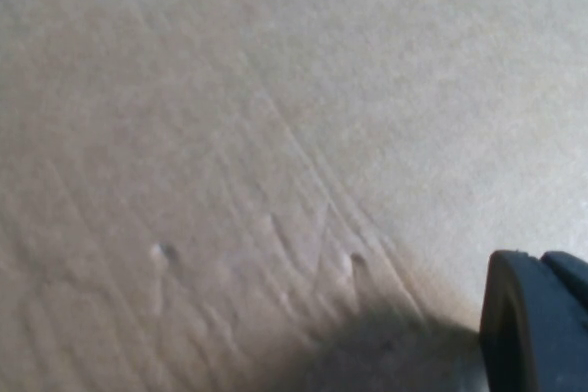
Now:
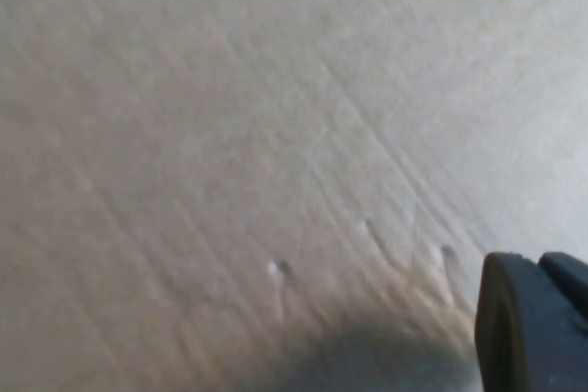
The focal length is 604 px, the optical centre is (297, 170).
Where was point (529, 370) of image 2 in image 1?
on the gripper
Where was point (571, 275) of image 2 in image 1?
on the gripper
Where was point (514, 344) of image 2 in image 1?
on the gripper
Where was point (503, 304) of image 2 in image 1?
on the gripper
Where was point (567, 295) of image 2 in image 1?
on the gripper
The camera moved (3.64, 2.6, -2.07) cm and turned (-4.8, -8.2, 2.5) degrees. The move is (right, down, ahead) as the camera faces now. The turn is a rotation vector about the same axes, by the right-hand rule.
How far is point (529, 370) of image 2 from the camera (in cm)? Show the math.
Same point in image 1: it moves with the camera, so can't triangulate
Depth ≈ 7.8 cm
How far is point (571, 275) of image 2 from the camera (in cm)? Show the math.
Same point in image 1: it moves with the camera, so can't triangulate
Depth ≈ 10.3 cm
